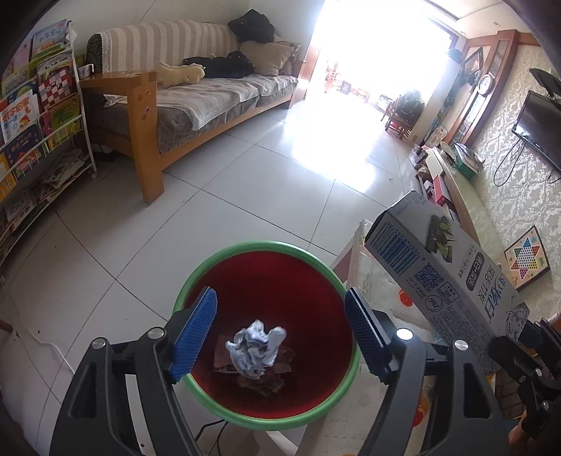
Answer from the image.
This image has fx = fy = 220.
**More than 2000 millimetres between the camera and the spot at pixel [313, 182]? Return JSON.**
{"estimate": false}

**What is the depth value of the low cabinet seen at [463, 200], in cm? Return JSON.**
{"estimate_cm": 94.8}

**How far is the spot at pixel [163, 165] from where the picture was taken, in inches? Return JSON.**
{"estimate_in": 32.6}

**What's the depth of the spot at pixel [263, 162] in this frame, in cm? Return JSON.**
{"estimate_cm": 126.3}

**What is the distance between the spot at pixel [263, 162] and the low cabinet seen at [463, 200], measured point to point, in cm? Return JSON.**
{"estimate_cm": 127.8}

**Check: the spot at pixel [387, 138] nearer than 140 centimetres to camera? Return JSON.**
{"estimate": false}

